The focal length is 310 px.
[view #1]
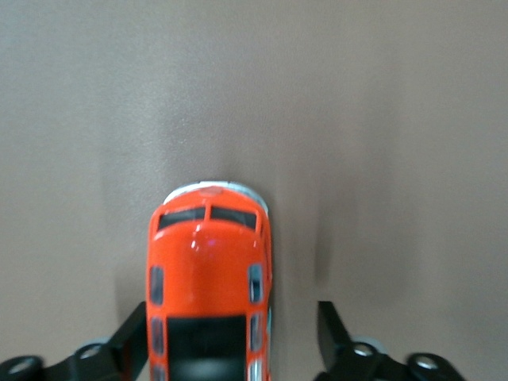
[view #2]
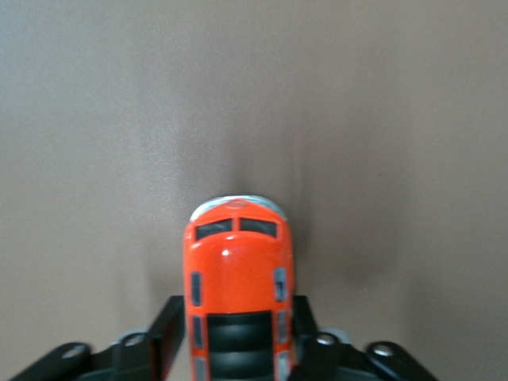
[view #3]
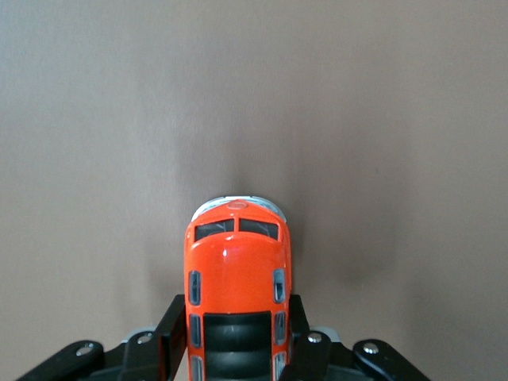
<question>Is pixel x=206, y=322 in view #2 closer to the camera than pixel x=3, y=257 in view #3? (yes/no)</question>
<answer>yes</answer>
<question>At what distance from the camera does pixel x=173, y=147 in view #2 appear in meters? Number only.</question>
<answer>0.165</answer>
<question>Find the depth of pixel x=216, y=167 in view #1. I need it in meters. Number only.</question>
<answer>0.144</answer>
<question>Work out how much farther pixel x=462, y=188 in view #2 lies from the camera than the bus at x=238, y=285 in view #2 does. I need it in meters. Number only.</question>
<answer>0.050</answer>
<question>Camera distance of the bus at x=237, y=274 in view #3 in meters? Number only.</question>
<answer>0.118</answer>
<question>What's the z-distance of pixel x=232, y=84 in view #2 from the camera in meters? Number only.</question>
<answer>0.164</answer>
